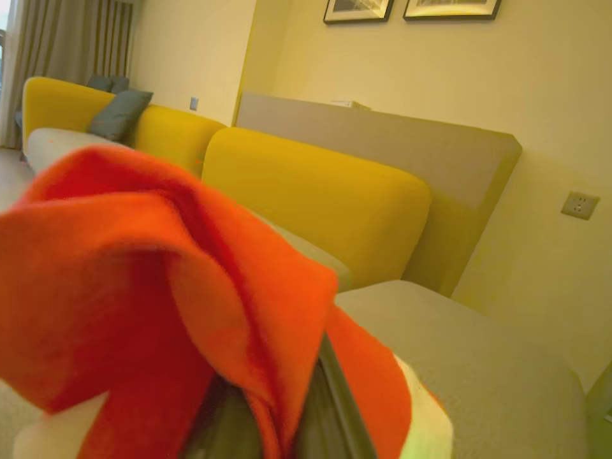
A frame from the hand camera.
The point at (434, 302) appears at a camera distance of 86 cm.
Of the point at (377, 23) and the point at (549, 270), the one nearer the lens is the point at (549, 270).
Seen from the camera, the point at (266, 43) lies at a depth of 213 cm.
